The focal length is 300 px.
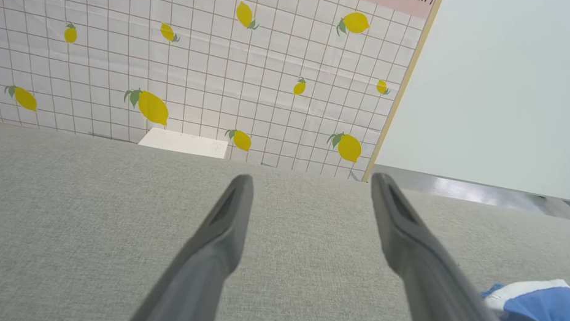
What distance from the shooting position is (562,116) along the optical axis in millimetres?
1126

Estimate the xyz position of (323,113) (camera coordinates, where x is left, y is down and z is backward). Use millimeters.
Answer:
(-111, -142, -890)

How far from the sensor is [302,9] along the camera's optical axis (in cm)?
75.6

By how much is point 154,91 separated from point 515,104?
1.257 m

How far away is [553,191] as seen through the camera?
131.4cm

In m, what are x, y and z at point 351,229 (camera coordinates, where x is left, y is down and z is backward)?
(-0.072, 0.075, -0.324)

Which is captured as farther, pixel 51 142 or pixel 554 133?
pixel 554 133

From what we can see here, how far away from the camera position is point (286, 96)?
2.825ft

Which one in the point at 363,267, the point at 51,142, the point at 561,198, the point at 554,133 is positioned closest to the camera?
the point at 363,267

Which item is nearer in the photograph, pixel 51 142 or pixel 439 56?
pixel 51 142

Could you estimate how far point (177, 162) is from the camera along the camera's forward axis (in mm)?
374

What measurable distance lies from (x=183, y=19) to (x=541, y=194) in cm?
163.9

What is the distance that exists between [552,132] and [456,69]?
0.562 meters

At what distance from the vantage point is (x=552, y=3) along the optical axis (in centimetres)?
91.6

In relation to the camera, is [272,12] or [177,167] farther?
[272,12]

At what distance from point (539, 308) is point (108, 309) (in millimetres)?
321

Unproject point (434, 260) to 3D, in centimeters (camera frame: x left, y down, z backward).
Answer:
(-3.5, 2.3, -6.7)

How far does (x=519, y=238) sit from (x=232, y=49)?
2.395 feet

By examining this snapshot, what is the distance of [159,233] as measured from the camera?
0.259 meters

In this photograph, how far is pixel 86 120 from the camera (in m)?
0.873

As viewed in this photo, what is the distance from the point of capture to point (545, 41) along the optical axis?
0.977 meters

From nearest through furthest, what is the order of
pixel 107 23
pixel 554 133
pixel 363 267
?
1. pixel 363 267
2. pixel 107 23
3. pixel 554 133

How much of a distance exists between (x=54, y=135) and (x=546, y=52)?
1.406 m
